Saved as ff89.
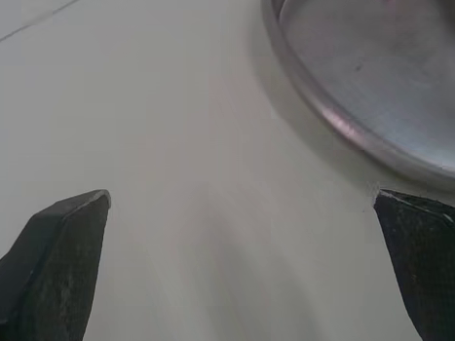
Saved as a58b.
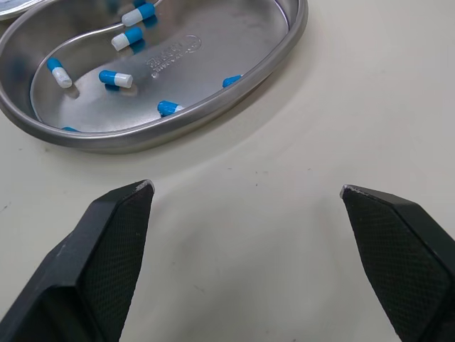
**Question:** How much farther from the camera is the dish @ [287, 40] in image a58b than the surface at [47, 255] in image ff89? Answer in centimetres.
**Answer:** 8.1 centimetres.

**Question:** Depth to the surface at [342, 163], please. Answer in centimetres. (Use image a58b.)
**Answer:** Roughly 13.6 centimetres.

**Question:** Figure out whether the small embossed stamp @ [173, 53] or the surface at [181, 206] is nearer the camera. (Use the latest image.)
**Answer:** The surface at [181, 206].

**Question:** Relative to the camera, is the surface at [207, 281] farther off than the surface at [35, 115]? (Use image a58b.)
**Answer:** No.

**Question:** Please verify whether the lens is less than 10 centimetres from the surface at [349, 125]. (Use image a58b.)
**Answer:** No.

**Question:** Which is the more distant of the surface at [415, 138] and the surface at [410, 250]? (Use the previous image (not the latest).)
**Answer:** The surface at [415, 138].

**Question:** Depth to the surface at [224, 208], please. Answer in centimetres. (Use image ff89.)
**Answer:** Roughly 17.6 centimetres.

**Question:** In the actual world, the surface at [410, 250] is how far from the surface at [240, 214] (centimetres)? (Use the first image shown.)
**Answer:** Roughly 9.4 centimetres.

